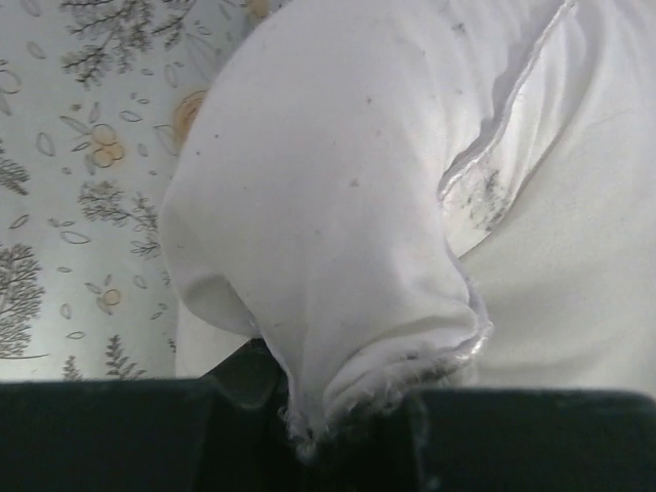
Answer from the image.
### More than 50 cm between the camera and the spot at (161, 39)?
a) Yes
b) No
b) No

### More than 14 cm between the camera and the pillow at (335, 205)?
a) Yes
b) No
b) No

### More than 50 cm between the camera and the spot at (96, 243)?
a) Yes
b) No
b) No

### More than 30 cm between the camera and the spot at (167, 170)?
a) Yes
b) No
b) No

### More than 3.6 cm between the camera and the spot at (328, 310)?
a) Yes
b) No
a) Yes

